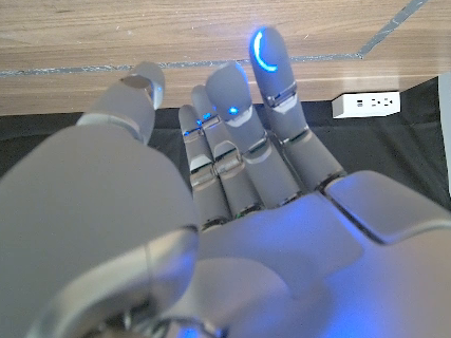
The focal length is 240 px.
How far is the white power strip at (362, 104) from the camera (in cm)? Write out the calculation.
Physical size: about 15.5 cm
Endpoints: (333, 106), (399, 103)
Size in the image = sqrt((399 - 333)^2 + (106 - 103)^2) = 66 px
Distance = focal length * physical size / size in the image = 240 * 15.5 / 66 = 56.4 cm
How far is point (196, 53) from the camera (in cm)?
32.6
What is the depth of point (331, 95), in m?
0.583
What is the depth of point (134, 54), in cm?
31.9
